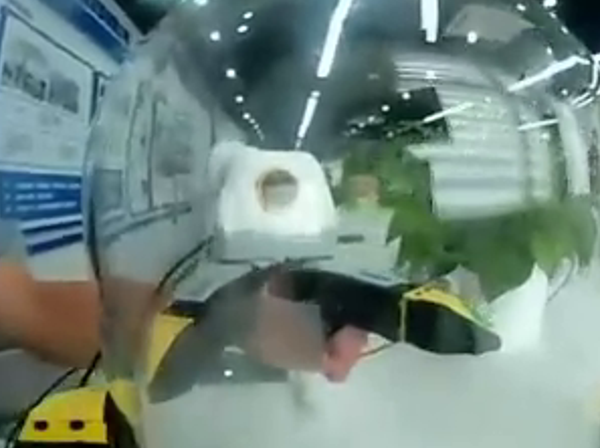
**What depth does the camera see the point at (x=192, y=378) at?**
0.076 m.

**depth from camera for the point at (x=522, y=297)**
0.070 m.

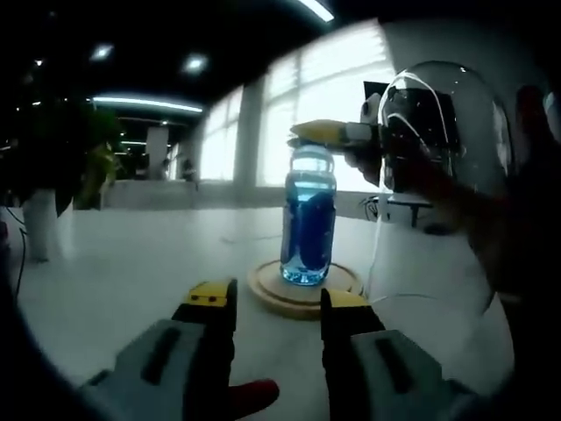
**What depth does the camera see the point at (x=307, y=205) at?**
0.225 m.

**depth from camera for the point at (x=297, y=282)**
0.242 m.

